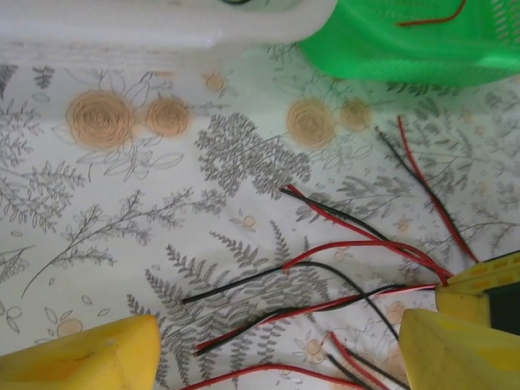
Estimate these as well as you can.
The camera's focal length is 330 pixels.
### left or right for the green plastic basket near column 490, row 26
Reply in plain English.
With the gripper as reference, the green plastic basket near column 490, row 26 sits to the right.

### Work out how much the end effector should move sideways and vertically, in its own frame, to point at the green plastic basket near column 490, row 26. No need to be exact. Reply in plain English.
To line the gripper up with the green plastic basket near column 490, row 26 in its own frame, it should move 21 cm right and 9 cm up.

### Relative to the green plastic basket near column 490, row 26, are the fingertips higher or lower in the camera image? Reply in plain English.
In the camera image, the fingertips appear lower than the green plastic basket near column 490, row 26.

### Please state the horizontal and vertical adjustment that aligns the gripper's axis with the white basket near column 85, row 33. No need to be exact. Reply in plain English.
The alignment correction needed for the white basket near column 85, row 33 in the tool frame is 7 cm left and 8 cm up.

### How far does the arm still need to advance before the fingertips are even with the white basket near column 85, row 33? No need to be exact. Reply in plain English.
Along where the gripper points, the separation between its tips and the white basket near column 85, row 33 is 6 cm.

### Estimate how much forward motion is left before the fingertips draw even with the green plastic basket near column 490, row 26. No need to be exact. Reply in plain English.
Along the tool axis, the green plastic basket near column 490, row 26 sits beyond the tool tip by 29 cm.

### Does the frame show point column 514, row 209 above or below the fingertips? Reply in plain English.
In the frame, point column 514, row 209 is above the fingertips.

